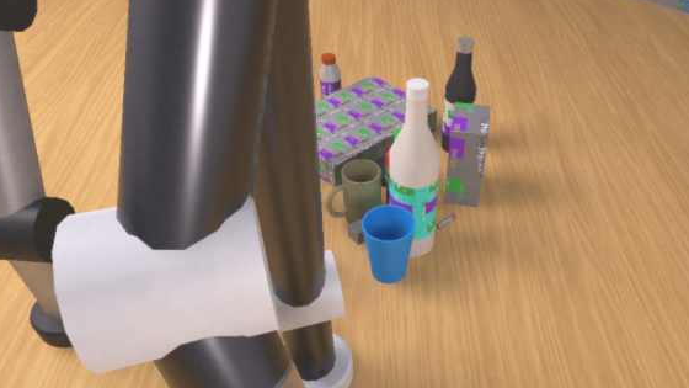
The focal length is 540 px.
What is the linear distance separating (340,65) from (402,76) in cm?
16.5

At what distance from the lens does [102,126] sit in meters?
1.238

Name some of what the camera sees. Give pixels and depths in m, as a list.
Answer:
- cup (388, 253): 0.800 m
- bottle (416, 168): 0.779 m
- mug (357, 192): 0.909 m
- box (466, 154): 0.912 m

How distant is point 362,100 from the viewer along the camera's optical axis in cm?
117.7

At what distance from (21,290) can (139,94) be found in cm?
79.1

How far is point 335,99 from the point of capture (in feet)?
3.886

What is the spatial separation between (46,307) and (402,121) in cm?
68.0

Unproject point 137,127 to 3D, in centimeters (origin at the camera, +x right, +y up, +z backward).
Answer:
(-8.8, 2.8, -25.3)

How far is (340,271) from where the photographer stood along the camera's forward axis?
2.910 ft

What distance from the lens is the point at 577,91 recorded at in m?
1.271

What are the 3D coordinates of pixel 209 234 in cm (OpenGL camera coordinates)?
(-6.2, -1.9, -26.5)

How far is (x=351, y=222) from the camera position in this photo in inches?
37.93

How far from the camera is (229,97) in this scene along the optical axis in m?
0.251

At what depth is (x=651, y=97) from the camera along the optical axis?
1.238m
